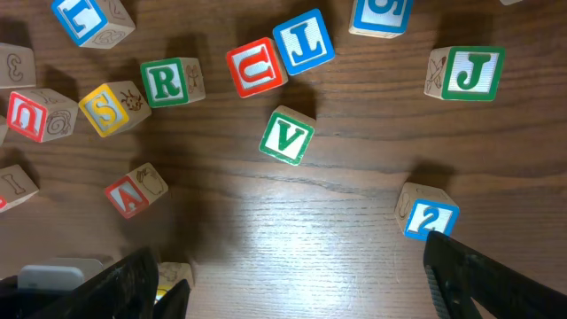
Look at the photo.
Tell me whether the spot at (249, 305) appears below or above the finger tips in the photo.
below
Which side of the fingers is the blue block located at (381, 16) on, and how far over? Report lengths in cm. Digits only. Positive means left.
-5.6
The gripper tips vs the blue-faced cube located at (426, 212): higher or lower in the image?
lower
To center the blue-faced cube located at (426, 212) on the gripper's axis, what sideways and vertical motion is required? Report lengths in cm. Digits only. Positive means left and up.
(-9.8, -4.2)
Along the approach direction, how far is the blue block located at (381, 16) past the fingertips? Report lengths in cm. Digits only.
10.9
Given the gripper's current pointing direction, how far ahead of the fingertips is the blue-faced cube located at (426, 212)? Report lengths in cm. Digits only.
9.0
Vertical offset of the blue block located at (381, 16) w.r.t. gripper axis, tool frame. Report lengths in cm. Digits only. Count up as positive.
7.7
